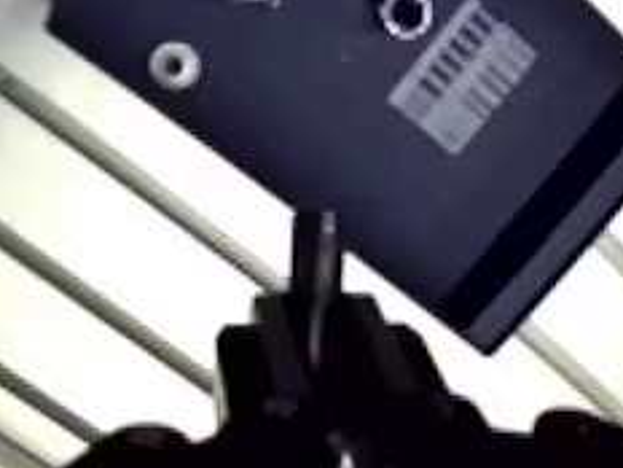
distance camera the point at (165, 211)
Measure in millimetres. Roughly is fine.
393 millimetres
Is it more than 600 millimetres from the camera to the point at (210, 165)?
no
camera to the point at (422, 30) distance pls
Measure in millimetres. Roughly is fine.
361 millimetres
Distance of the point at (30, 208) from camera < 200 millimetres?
no
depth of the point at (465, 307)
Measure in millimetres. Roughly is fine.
401 millimetres
